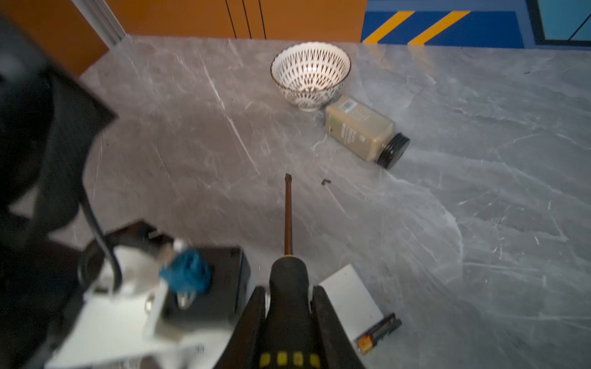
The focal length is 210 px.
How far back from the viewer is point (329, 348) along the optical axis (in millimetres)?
61

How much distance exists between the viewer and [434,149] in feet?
0.899

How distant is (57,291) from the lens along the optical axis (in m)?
0.103

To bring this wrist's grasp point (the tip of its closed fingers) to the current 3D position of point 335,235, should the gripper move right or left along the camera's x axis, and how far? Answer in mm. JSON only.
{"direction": "right", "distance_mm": 53}

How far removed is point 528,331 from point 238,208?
29.1 cm

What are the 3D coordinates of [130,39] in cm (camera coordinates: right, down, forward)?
(-41.2, -34.0, 53.8)

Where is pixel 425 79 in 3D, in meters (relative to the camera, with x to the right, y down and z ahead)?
(0.228, -0.154, 0.344)

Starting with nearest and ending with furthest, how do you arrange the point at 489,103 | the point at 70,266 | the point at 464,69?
the point at 70,266 < the point at 489,103 < the point at 464,69

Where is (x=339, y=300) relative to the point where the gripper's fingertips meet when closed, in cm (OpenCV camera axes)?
(4.9, 5.8, 10.3)

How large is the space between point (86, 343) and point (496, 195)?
36.1 cm

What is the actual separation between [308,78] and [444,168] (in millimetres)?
233

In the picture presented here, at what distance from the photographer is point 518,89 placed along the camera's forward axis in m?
0.312

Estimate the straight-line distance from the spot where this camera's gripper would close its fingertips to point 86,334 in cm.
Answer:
9.5

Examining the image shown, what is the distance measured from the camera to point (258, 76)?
39.7 cm

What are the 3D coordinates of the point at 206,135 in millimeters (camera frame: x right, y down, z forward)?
(-132, -65, 332)

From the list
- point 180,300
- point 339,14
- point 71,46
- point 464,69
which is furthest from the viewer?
point 71,46

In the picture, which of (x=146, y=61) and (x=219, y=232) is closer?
(x=219, y=232)

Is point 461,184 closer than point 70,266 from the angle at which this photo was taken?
No

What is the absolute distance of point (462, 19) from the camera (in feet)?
1.146

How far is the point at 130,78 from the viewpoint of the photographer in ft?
1.450

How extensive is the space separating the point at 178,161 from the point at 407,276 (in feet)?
1.059

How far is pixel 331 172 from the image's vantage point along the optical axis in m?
0.273

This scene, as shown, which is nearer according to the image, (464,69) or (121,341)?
(121,341)

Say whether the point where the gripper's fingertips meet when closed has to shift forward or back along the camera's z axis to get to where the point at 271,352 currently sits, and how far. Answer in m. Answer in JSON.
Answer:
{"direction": "back", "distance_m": 0.033}

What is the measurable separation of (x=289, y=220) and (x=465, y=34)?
465 millimetres

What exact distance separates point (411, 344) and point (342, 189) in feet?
0.494

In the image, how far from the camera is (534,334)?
0.173 metres
